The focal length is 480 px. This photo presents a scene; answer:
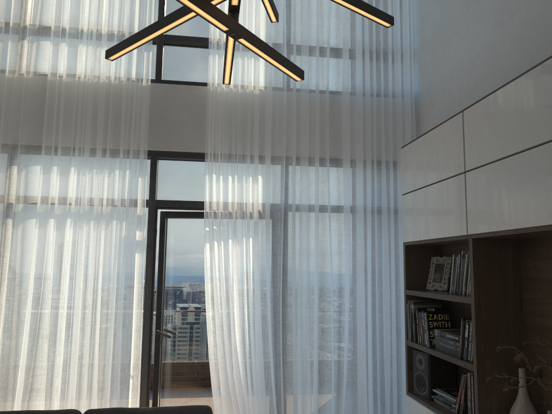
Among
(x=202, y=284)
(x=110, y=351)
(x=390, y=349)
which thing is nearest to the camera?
(x=110, y=351)

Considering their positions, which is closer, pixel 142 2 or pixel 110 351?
pixel 110 351

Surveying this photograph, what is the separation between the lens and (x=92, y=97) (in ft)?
13.2

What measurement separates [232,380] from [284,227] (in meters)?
1.34

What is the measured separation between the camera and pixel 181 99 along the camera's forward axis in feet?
14.1

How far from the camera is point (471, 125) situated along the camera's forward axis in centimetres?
290

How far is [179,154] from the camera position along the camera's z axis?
428 cm

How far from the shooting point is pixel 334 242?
4277mm

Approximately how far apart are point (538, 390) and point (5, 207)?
3993 mm

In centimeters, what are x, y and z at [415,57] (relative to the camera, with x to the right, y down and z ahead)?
(133, -143, 457)

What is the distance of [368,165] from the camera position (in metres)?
4.28

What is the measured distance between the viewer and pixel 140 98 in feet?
13.7

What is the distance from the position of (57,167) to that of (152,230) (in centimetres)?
92

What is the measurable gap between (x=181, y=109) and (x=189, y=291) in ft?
5.39

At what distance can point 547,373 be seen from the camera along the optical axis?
2.66m

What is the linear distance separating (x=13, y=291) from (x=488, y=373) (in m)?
3.44

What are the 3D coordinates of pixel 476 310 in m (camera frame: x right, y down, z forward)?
(1.19, 0.62, 2.84)

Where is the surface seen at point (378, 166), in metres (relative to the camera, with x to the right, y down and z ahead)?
(0.95, -0.38, 4.42)

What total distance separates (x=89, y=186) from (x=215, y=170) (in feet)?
3.45

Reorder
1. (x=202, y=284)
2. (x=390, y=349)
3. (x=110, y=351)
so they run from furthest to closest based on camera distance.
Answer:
1. (x=202, y=284)
2. (x=390, y=349)
3. (x=110, y=351)

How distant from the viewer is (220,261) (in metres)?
3.93

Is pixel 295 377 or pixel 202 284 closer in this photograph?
pixel 295 377

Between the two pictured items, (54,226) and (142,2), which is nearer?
(54,226)
